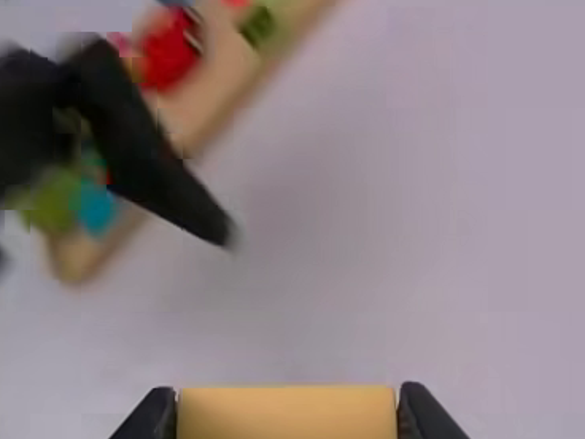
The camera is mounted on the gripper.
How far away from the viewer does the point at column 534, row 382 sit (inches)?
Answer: Approximately 9.6 inches.
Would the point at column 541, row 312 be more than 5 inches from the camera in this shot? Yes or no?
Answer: Yes.
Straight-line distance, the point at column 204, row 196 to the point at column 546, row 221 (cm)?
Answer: Approximately 15.2 centimetres.
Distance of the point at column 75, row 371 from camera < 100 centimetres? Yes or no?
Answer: Yes.
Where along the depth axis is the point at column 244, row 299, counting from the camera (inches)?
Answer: Approximately 14.8 inches.
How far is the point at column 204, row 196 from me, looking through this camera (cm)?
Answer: Approximately 21.7 centimetres.
